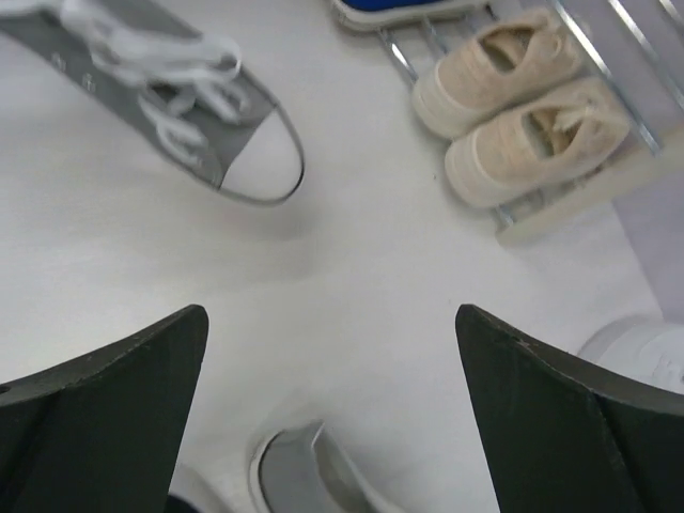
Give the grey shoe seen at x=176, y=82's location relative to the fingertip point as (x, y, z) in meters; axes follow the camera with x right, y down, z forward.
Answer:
(-0.094, -0.125, 0.096)
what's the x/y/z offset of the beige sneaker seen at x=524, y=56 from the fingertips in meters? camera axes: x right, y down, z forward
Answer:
(0.180, -0.218, 0.253)
